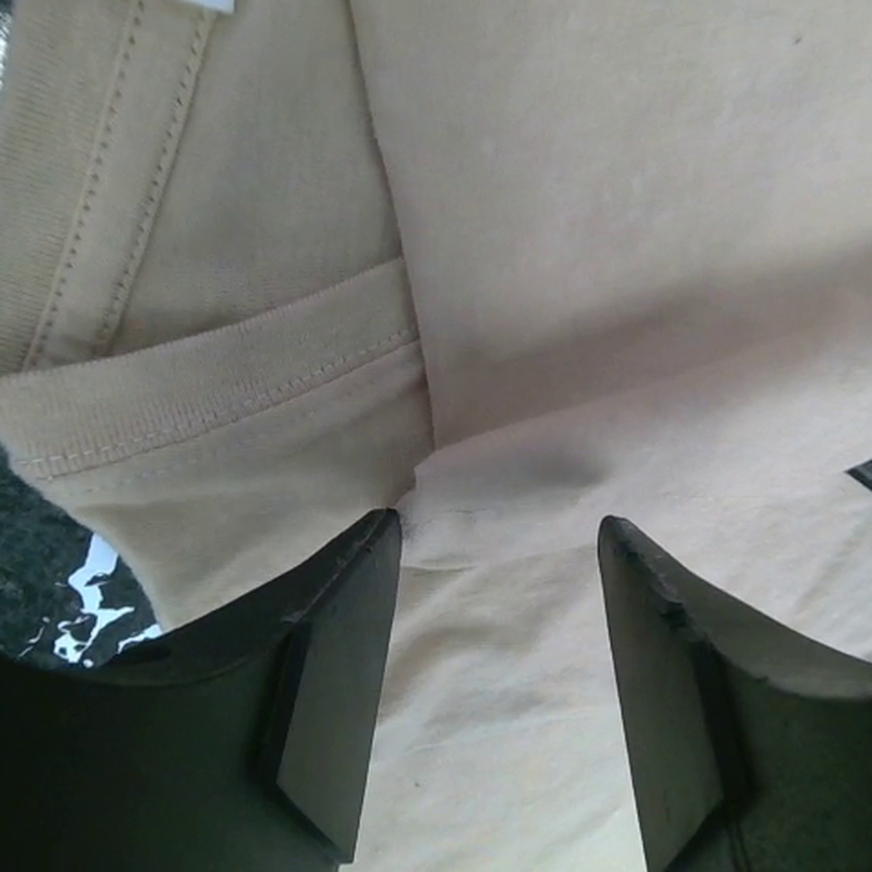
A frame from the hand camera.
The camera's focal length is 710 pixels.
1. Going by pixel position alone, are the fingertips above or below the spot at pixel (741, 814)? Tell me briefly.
The fingertips appear above the spot at pixel (741, 814) in the picture.
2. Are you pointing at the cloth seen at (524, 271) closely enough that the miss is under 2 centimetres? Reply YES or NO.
NO
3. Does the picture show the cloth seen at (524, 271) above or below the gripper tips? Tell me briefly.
The cloth seen at (524, 271) appears above the gripper tips in the picture.
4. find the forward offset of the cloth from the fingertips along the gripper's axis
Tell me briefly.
3.7 centimetres forward.
